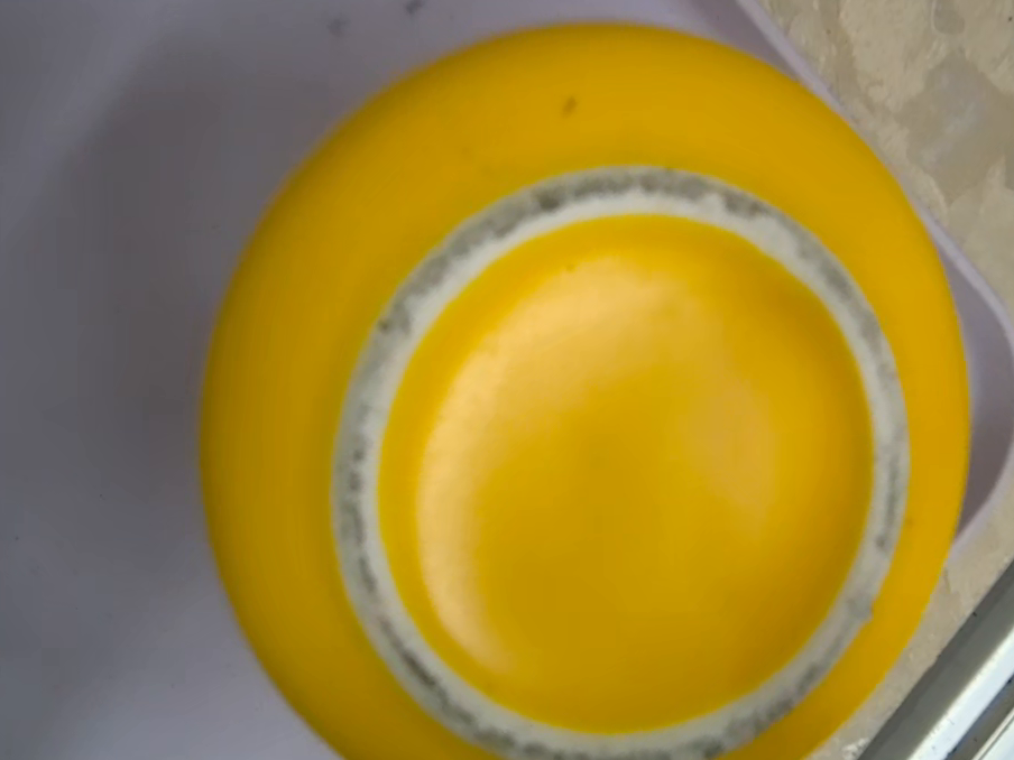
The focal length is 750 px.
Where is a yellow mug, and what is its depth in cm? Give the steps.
Location: (588, 382)
Endpoints: (315, 729), (860, 140)
Apparent size = sqrt((860 - 315)**2 + (729 - 140)**2) = 802 px
Actual size ~ 7.2 cm
Depth = focal length * actual size / apparent size = 750 * 7.2 / 802 = 6.7 cm
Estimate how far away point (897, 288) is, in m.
0.07
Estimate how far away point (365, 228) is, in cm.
6.0
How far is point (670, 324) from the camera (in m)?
0.06
